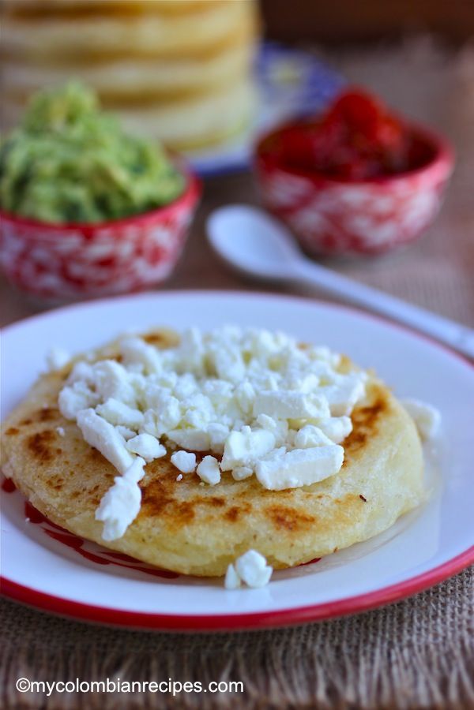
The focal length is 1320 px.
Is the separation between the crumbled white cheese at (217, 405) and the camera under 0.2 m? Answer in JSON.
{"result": false}
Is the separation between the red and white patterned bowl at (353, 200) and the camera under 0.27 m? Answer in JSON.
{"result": false}
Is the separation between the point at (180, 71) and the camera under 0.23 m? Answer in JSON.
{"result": false}
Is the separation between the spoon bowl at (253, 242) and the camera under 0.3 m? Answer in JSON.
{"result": false}
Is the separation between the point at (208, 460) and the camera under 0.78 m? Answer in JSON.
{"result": true}
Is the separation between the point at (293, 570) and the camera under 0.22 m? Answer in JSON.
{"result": false}
